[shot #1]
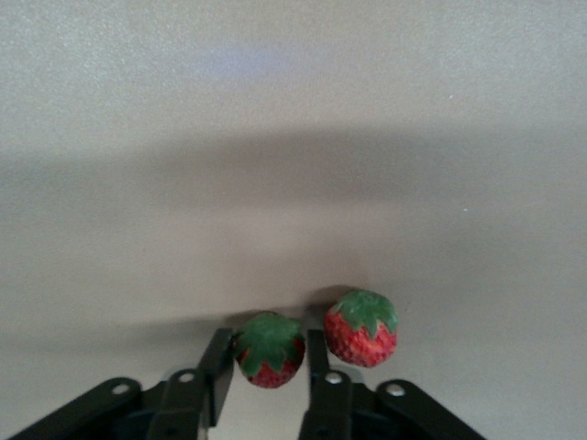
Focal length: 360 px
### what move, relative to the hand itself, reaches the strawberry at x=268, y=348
0.0 cm to the left; 1.0 cm up; 1.8 cm back

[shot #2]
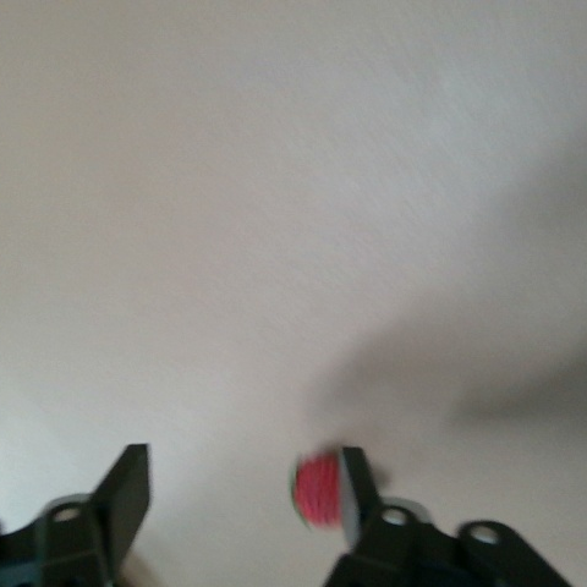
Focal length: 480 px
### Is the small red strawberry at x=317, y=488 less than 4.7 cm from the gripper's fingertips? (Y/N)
N

